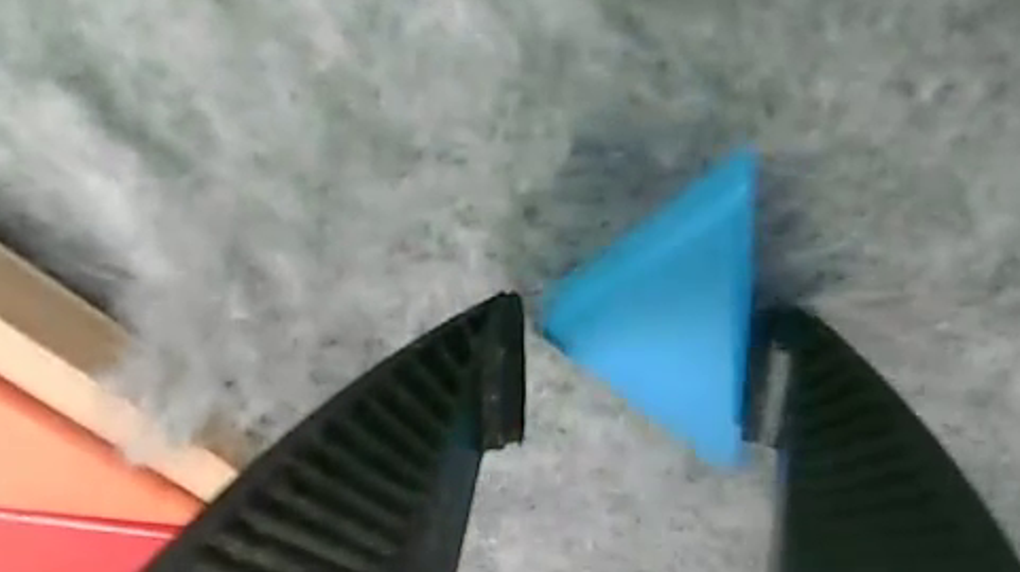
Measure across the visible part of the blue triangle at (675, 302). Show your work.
Real size ≈ 2.4 cm
Edges: (549, 294), (750, 308)
Size in pixels = √((750 − 549)² + (308 − 294)²) = 201 px
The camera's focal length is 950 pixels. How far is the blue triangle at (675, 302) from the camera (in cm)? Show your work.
Depth = focal length × real size ÷ size in pixels = 950 × 2.4 ÷ 201 = 11.3 cm
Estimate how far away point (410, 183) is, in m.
0.108
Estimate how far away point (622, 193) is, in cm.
10.7
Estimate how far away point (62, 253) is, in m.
0.118
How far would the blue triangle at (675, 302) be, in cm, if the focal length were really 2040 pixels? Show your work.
Depth = focal length × real size ÷ size in pixels = 2040 × 2.4 ÷ 201 = 24.4 cm
